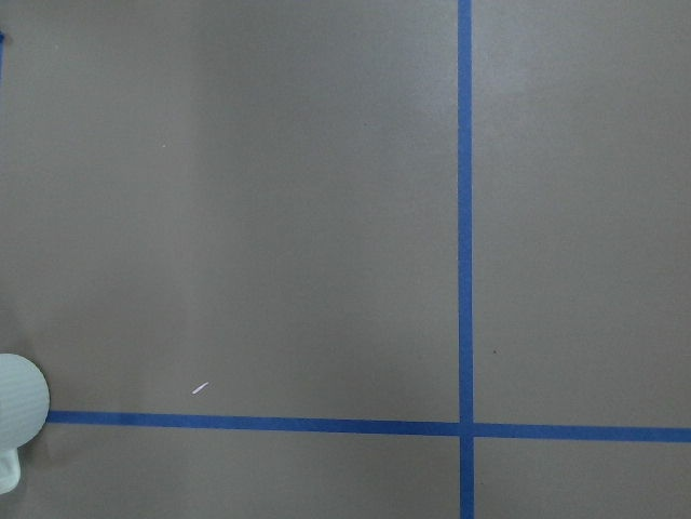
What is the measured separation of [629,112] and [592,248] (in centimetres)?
10.4

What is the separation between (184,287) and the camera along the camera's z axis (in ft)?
1.31

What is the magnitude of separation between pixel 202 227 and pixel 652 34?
37.3cm

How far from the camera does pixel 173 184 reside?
1.330 ft

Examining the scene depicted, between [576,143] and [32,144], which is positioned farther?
[32,144]

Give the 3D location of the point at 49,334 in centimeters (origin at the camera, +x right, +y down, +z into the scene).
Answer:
(-24.5, 6.3, 41.0)

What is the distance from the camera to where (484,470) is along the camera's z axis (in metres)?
0.36

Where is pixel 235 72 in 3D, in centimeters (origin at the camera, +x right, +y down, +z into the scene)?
(-9.0, -15.0, 40.5)

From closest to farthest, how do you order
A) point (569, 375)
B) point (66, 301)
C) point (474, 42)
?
point (569, 375), point (474, 42), point (66, 301)

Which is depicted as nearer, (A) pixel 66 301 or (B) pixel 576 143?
(B) pixel 576 143

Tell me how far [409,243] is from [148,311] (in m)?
0.21

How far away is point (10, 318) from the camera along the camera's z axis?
41.5cm

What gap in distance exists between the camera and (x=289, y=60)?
15.77 inches

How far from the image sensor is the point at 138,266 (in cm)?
40.4

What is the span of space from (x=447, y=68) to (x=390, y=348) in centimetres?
21.9

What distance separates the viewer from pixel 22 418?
1.227 ft

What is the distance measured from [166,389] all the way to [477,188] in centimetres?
28.8

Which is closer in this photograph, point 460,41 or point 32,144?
point 460,41

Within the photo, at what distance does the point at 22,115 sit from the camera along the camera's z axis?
1.396 feet

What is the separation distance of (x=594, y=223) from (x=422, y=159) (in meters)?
0.13

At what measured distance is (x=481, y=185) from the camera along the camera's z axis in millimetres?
377

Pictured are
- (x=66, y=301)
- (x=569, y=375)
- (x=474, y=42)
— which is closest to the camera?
(x=569, y=375)

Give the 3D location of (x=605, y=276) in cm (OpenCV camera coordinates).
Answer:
(18.8, 1.3, 36.3)
